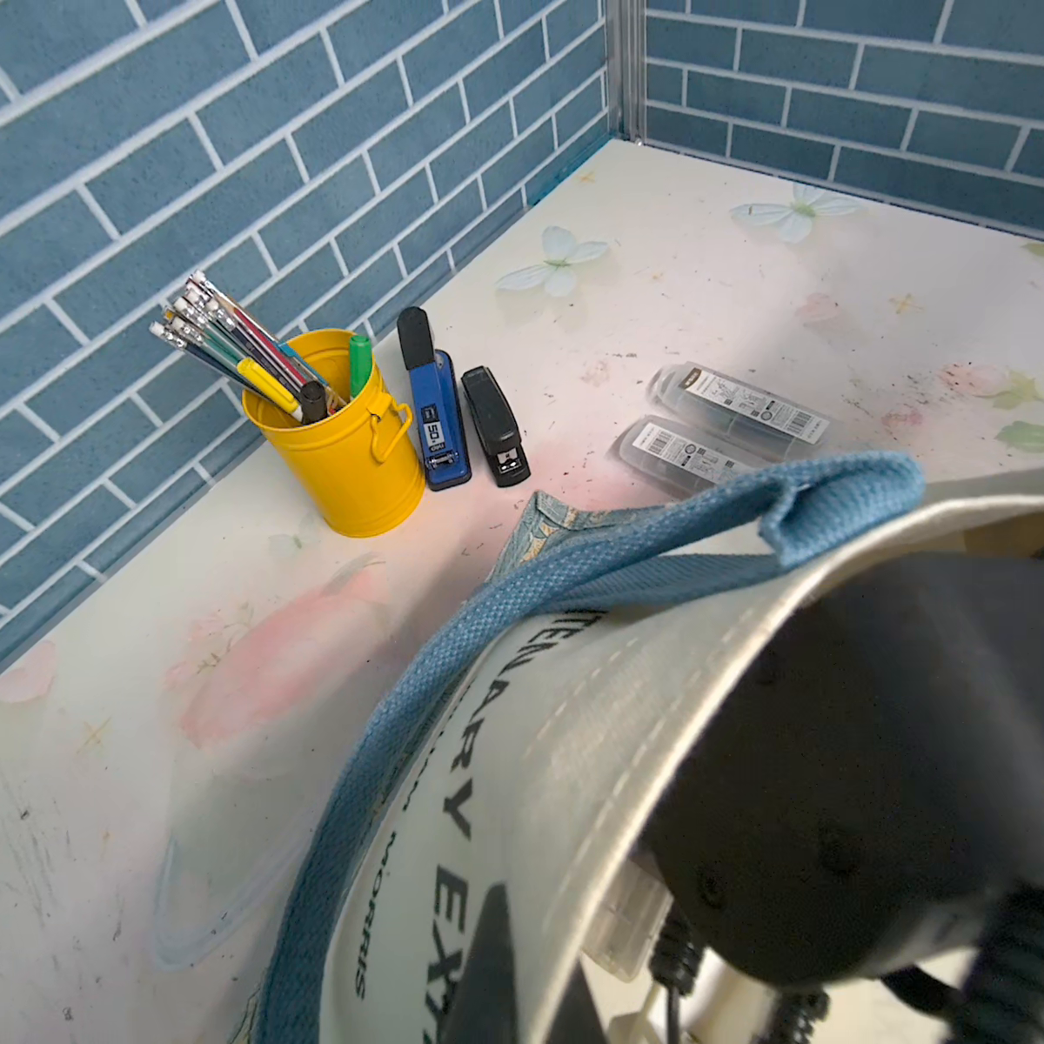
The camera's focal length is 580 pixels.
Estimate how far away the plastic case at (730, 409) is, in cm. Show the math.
True span ~ 14.2 cm
Opposite edges: (654, 378), (817, 446)
Span in the image = sqrt((817 - 654)**2 + (446 - 378)**2) = 177 px
Depth = focal length * true span / span in the image = 580 * 14.2 / 177 = 46.5 cm
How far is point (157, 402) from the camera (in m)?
0.489
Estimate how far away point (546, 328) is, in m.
0.562
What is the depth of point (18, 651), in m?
0.497
